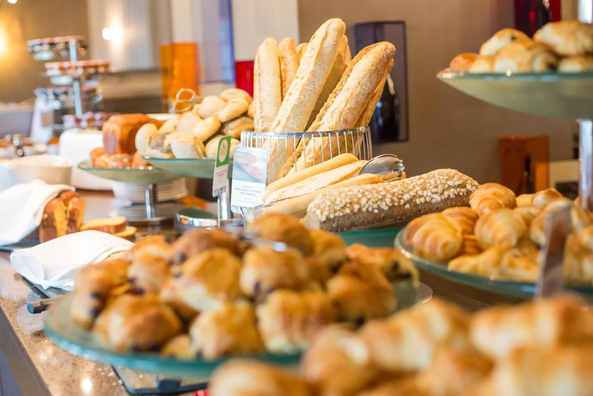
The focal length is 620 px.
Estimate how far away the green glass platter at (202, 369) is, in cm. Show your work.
Edges: (47, 310), (428, 298)
Real size ≈ 34.5 cm
Size in the image = √((428 − 47)² + (310 − 298)²) = 381 px
Distance from the camera = focal length × real size / size in the image = 620 × 34.5 / 381 = 56.1 cm
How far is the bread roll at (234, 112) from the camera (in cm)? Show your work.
Edges: (217, 116), (247, 102)
Real size ≈ 9.0 cm
Size in the image = √((247 − 217)² + (116 − 102)²) = 33 px
Distance from the camera = focal length × real size / size in the image = 620 × 9.0 / 33 = 169.1 cm
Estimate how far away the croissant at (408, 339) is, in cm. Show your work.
Edges: (369, 354), (468, 316)
Real size ≈ 7.5 cm
Size in the image = √((468 − 369)² + (354 − 316)²) = 106 px
Distance from the camera = focal length × real size / size in the image = 620 × 7.5 / 106 = 43.9 cm
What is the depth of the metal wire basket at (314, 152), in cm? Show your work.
Edges: (241, 145), (371, 139)
Real size ≈ 28.1 cm
Size in the image = √((371 − 241)² + (145 − 139)²) = 130 px
Distance from the camera = focal length × real size / size in the image = 620 × 28.1 / 130 = 134.0 cm
